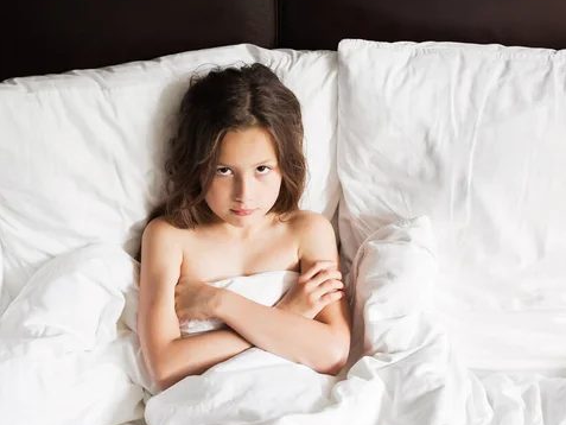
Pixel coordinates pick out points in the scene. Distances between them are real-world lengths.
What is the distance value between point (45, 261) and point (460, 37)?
862 millimetres

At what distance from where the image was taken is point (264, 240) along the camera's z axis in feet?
4.34

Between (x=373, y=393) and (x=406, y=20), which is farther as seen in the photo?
(x=406, y=20)

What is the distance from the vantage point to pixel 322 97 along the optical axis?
1332 mm

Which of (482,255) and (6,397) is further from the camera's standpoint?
(482,255)

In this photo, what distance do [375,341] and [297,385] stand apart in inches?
6.3

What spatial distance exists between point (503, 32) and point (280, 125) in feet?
1.55

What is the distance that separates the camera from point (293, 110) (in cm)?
127

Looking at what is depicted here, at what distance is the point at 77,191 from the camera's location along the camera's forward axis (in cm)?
126

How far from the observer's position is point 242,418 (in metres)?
1.06

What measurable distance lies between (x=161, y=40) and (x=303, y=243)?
47 cm

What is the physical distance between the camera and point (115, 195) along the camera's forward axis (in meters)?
1.28

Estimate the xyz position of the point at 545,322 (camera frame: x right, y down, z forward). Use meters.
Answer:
(0.47, 0.20, 1.29)

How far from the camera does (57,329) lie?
1.16 m

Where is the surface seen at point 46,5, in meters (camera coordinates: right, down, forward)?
(-0.43, -0.37, 1.33)

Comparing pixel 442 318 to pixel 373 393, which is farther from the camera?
pixel 442 318

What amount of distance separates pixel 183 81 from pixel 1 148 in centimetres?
33

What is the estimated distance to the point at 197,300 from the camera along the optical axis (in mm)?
1208

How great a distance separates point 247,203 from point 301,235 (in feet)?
0.51

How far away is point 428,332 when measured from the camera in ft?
3.87

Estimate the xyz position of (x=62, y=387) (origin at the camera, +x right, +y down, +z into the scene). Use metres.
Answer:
(-0.34, 0.27, 1.11)
